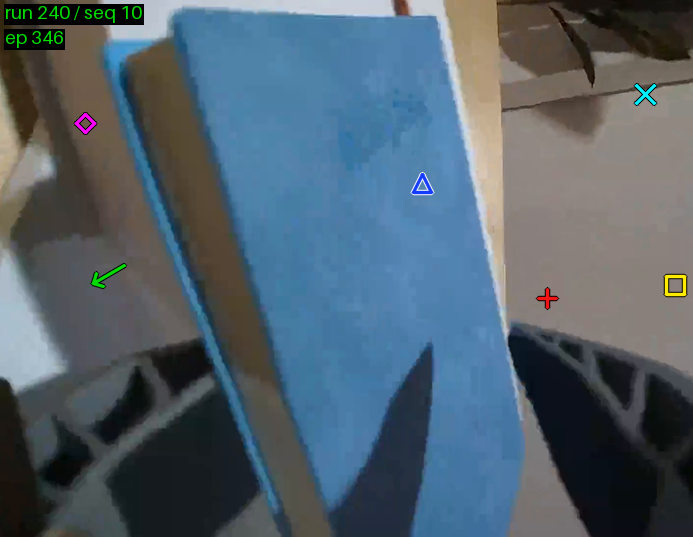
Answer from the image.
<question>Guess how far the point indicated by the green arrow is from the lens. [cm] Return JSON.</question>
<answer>{"result_cm": 11.8}</answer>
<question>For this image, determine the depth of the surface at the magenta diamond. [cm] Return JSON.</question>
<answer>{"result_cm": 9.9}</answer>
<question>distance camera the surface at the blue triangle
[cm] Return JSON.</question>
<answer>{"result_cm": 13.5}</answer>
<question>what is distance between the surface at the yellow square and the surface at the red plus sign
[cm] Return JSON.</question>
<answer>{"result_cm": 34.3}</answer>
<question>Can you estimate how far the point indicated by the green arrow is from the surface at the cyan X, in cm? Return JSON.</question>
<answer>{"result_cm": 150.2}</answer>
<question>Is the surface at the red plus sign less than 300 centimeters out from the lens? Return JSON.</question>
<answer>{"result": true}</answer>
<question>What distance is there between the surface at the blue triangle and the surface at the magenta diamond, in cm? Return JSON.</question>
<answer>{"result_cm": 8.7}</answer>
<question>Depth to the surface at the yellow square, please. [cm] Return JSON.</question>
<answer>{"result_cm": 114.8}</answer>
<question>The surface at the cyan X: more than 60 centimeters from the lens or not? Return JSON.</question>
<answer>{"result": true}</answer>
